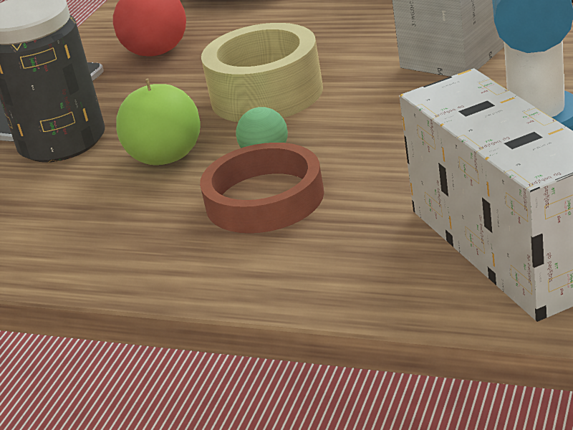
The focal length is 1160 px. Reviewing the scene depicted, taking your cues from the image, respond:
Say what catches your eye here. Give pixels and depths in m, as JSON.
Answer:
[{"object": "box", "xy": [495, 185], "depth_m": 0.718}]

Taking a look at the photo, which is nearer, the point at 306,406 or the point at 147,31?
the point at 147,31

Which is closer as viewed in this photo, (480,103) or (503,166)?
(503,166)

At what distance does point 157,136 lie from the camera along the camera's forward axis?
94.2 cm

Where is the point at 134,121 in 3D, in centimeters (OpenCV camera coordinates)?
(-12.4, -7.6, 94.4)

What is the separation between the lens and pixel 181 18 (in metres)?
1.153

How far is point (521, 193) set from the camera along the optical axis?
0.689 meters

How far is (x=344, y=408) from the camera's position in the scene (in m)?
1.781

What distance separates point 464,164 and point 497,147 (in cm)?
3.0

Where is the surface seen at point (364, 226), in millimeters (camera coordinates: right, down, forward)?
(57, 8, 855)

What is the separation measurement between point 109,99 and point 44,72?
0.144 meters

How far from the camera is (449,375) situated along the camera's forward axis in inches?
29.20

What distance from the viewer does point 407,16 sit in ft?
3.369

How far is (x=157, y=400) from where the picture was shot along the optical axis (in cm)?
186.6

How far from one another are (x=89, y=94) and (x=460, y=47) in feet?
1.071

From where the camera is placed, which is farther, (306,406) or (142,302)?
(306,406)

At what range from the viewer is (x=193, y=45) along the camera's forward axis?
118.3cm

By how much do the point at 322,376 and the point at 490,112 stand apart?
1137 millimetres
